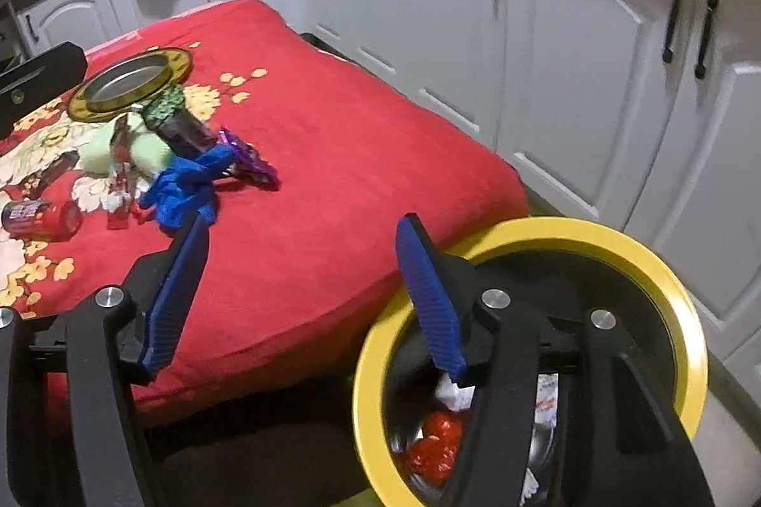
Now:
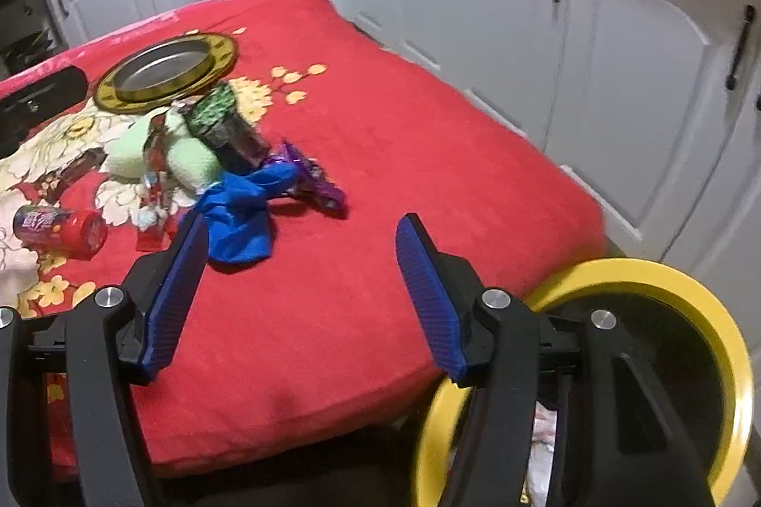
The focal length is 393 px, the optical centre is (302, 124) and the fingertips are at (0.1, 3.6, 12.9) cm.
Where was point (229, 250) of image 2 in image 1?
[179, 217]
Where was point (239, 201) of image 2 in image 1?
[186, 177]
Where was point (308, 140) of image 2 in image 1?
[248, 131]
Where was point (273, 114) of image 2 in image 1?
[221, 113]
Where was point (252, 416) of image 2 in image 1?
[199, 352]
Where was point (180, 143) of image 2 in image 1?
[140, 139]
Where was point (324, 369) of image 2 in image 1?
[258, 309]
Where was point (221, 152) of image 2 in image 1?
[173, 142]
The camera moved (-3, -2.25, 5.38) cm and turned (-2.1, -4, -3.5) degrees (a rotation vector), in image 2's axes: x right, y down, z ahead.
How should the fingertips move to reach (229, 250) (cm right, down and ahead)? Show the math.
Match in image 1: (179, 217)
Lens distortion: small
With the camera's turn undone = (179, 217) rotated by (2.1, 4, 3.5) degrees = (204, 194)
Parallax in y = 194 - 250 = -56 px
Pixels from centre = 194 - 124 = 70 px
Depth = (focal length * move down - pixels from centre * move ahead) / parallax = (393 * (-2.25) - 70 * 5.38) / (-56) = (-884.25 - 376.6) / (-56) = -1260.85 / (-56) = 22.5 cm
Right of the camera: about -4.4 cm
Down from the camera: about 7.6 cm
Offset = (right, down, depth) - fingertips = (-4.4, 7.6, 22.5) - (0.1, 3.6, 12.9) = (-4.5, 4.0, 9.6) cm
Would closing now pinch that exact spot? no
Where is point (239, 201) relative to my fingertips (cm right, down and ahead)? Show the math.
Match in image 1: (186, 177)
Lens distortion: small
With the camera's turn undone = (186, 177) rotated by (2.1, 4, 3.5) degrees = (213, 155)
Parallax in y = 155 - 201 = -46 px
Pixels from centre = 155 - 124 = 31 px
Depth = (focal length * move down - pixels from centre * move ahead) / parallax = (393 * (-2.25) - 31 * 5.38) / (-46) = (-884.25 - 166.78) / (-46) = -1051.03 / (-46) = 22.8 cm
Right of the camera = (x - centre x) * depth / focal length = (239 - 302) * 22.8 / 393 = -3.7 cm
Down from the camera = (y - centre y) * depth / focal length = (201 - 124) * 22.8 / 393 = 4.5 cm
Offset = (right, down, depth) - fingertips = (-3.7, 4.5, 22.8) - (0.1, 3.6, 12.9) = (-3.8, 0.9, 9.9) cm
Would closing now pinch that exact spot? no
